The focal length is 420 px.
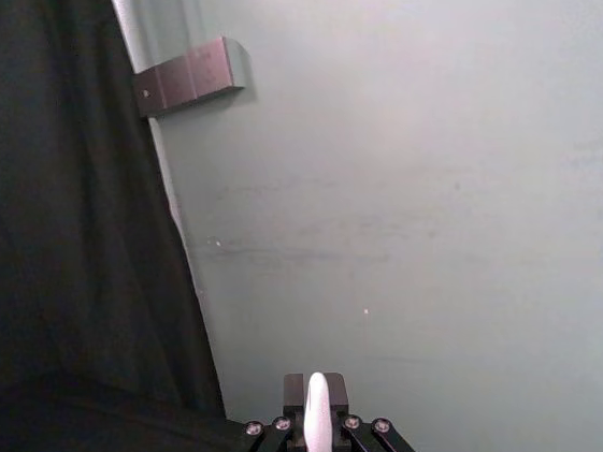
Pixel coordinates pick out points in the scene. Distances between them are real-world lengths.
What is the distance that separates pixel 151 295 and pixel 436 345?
0.607m

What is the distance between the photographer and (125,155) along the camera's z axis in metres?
0.888

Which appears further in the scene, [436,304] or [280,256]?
[280,256]

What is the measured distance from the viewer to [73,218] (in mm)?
847

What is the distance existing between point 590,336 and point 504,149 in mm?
290

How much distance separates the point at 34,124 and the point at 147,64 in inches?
9.98

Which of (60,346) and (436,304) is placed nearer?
(436,304)

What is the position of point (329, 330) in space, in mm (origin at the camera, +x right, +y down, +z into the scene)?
(54, 203, 824)

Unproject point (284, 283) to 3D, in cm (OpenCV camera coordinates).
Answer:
(-3.5, 11.7, 85.4)

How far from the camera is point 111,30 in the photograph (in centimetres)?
85.9

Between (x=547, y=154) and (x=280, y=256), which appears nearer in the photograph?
(x=547, y=154)

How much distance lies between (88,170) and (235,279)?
0.384m

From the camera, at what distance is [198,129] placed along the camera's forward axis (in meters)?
0.870

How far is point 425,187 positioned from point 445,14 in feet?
0.808

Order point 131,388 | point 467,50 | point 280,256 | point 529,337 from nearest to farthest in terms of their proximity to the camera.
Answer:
1. point 467,50
2. point 529,337
3. point 280,256
4. point 131,388

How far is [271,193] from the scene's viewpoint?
817mm

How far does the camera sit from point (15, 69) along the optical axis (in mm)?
764

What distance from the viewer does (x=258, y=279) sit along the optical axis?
2.904ft

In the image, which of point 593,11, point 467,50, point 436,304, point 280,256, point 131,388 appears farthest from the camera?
point 131,388

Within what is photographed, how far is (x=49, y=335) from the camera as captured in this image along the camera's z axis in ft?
2.759

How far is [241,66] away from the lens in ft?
2.531

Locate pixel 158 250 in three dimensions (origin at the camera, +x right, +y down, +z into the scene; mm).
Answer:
(-316, 55, 924)

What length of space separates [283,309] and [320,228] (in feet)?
0.673
